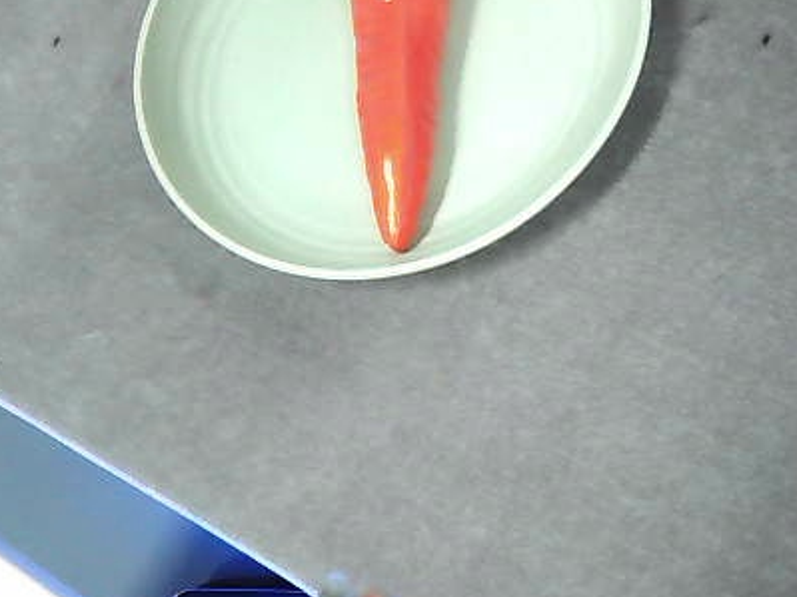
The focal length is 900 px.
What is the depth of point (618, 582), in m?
0.296
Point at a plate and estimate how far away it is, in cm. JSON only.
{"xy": [260, 136], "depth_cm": 36.9}
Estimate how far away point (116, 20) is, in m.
0.409
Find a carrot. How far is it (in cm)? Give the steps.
Position in the image: (398, 76)
Edge pixels: (356, 103), (438, 103)
Size in pixels = 438 − 356 = 82 px
True size ≈ 3.1 cm
Distance = focal length × true size / size in pixels = 900 × 3.1 / 82 = 34.0 cm
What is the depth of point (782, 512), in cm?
28.8
